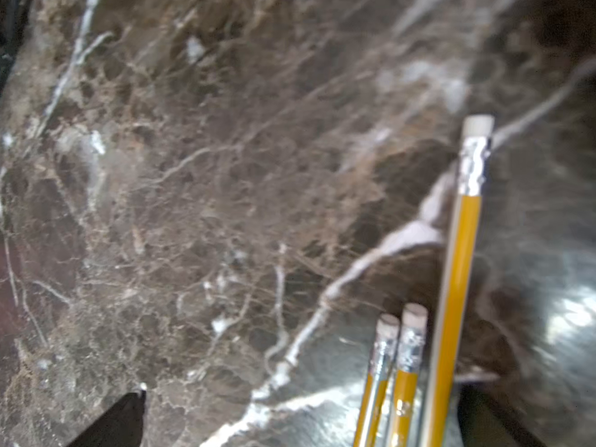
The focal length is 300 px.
distance from camera to pixel (370, 204) (inches) = 4.0
pixel (39, 244)-pixel (222, 60) closer to camera = pixel (222, 60)
lens-to-pixel (446, 12) distance (inches) = 3.5
real distance pixel (222, 60) to pixel (372, 300) (inches) = 3.9
